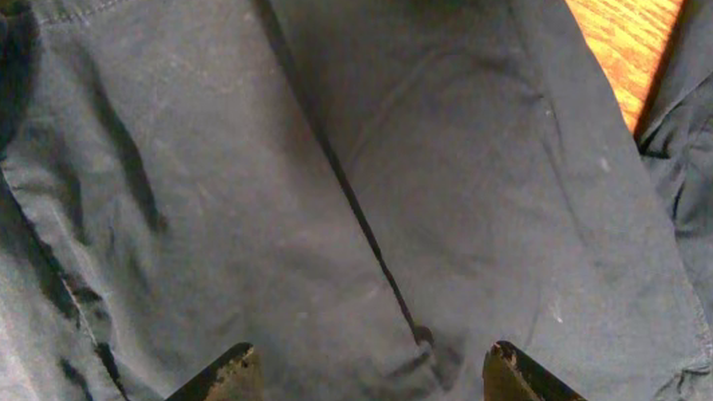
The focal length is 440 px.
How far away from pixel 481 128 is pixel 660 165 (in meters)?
0.093

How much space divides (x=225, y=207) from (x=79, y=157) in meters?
0.060

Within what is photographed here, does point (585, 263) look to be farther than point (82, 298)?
Yes

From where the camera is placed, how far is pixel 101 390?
18.7cm

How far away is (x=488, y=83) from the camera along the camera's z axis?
20.7 centimetres

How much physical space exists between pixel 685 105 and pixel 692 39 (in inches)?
1.28

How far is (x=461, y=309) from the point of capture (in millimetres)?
223

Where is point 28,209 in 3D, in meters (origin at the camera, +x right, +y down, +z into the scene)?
(-0.130, 0.004, 0.177)

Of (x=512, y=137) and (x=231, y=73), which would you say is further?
(x=512, y=137)

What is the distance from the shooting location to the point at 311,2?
0.191 m

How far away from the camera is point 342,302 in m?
0.210

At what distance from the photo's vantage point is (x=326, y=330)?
20.6cm

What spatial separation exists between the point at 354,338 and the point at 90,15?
0.178 m

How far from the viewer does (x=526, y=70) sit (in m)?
0.209

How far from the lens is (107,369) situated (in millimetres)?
187

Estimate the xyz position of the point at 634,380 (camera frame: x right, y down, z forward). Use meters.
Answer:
(0.153, 0.098, 0.228)

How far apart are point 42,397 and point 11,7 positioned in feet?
0.518

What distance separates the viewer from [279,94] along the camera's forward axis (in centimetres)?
19.3

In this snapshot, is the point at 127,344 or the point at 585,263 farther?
the point at 585,263

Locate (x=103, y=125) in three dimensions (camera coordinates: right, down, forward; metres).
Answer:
(-0.103, -0.031, 0.182)

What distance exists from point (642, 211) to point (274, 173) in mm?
173
